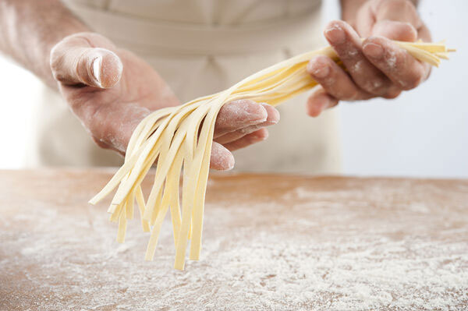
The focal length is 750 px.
Find the distance between the fresh pasta at (193,150) and the camera. I need it in metres. Measured from the camera, the fresh pasta at (193,150) is 0.559 meters away.
